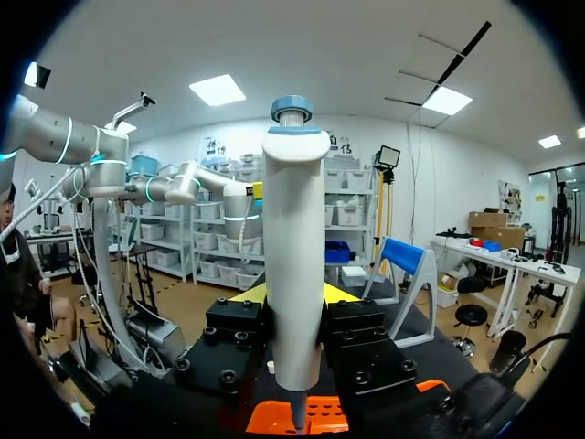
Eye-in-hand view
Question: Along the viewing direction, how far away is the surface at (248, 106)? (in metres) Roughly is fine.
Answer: 2.50 m.

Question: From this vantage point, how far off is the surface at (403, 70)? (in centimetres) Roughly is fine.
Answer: 141 cm.

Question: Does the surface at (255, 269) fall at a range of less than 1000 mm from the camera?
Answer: Nope.

